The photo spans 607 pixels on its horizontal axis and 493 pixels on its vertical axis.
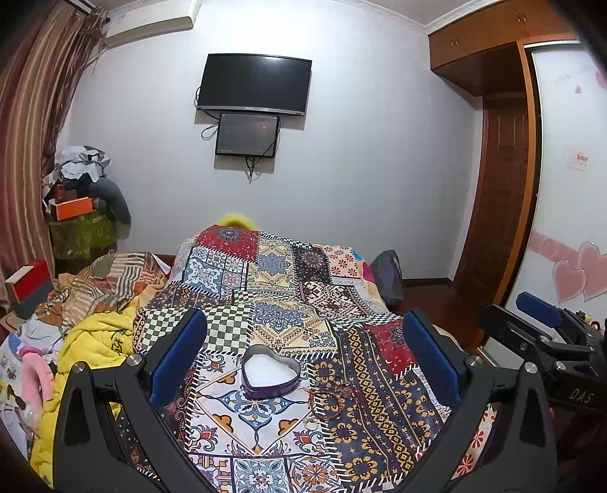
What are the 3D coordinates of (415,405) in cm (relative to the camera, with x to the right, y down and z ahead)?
(17.9, 26.1, 27.7)

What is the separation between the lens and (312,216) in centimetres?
168.7

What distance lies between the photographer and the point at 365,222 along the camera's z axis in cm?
177.3

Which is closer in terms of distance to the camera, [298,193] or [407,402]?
[407,402]

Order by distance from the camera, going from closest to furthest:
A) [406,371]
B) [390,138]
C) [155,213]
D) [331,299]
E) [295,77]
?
[406,371], [331,299], [295,77], [155,213], [390,138]

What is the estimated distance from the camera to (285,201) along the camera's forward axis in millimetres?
1615

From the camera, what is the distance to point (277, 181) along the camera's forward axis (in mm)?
1557

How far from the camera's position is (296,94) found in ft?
4.32

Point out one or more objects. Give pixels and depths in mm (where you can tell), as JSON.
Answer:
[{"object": "patterned bedspread", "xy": [288, 326], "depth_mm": 459}, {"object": "red bead bracelet", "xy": [329, 399]}, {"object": "heart-shaped purple box", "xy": [270, 376], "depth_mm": 337}, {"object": "TV", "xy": [254, 85], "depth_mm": 1247}, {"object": "wardrobe", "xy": [505, 212]}, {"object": "dark bag", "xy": [387, 277], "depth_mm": 1653}]

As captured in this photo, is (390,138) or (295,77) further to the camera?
(390,138)

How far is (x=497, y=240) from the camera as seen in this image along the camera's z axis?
4.916 ft

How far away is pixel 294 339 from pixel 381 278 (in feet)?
4.48

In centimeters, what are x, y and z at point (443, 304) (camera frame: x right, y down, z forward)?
(127.3, 54.9, 181.3)

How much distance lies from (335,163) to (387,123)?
54.7 centimetres

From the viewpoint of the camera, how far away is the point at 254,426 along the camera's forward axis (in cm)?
24.3

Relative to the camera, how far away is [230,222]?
62.69 inches

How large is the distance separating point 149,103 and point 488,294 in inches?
122.29

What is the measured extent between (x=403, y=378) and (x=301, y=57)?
1.84 meters
